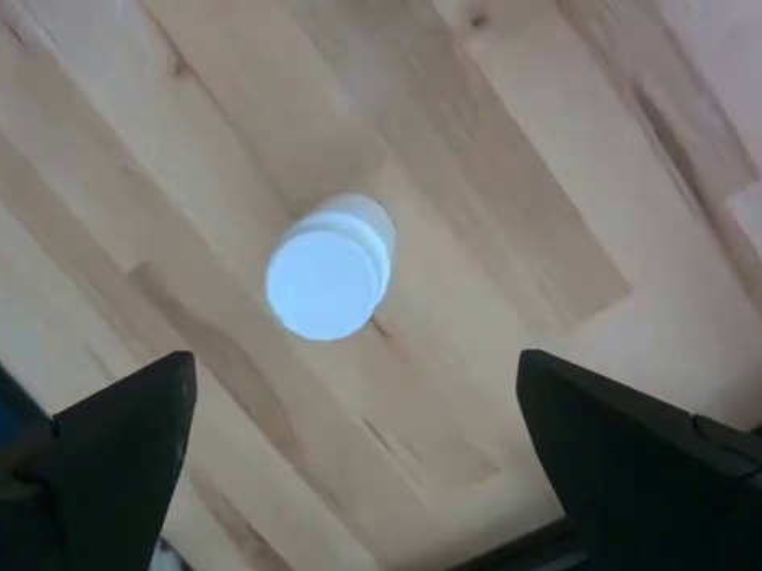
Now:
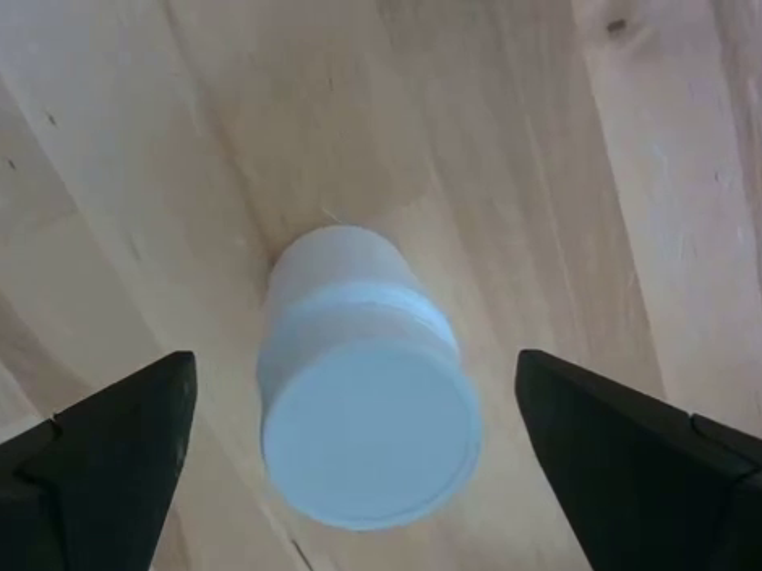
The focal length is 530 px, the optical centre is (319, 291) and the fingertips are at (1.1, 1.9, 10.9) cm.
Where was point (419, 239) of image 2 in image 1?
[395, 197]
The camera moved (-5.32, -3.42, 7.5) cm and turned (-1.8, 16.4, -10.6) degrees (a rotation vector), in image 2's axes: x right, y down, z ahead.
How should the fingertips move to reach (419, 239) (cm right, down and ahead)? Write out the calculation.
Match in image 1: (395, 197)
Lens distortion: small
Without the rotation = (395, 197) rotated by (1.8, -16.4, 10.6) degrees = (261, 182)
Parallax in x = 261 − 419 = -158 px
Pixels from centre = 261 − 319 = -58 px
Depth = (focal length × move right − pixels from centre × move ahead) / parallax = (530 × (-5.32) − (-58) × 7.5) / (-158) = (-2819.6 − (-435)) / (-158) = -2384.6 / (-158) = 15.1 cm
Right of the camera = (x − centre x) × depth / focal length = (419 − 319) × 15.1 / 530 = 2.8 cm
Down from the camera = (y − centre y) × depth / focal length = (239 − 291) × 15.1 / 530 = -1.5 cm
Offset = (right, down, depth) − fingertips = (2.8, -1.5, 15.1) − (1.1, 1.9, 10.9) = (1.7, -3.4, 4.2) cm
Between the fingers? no
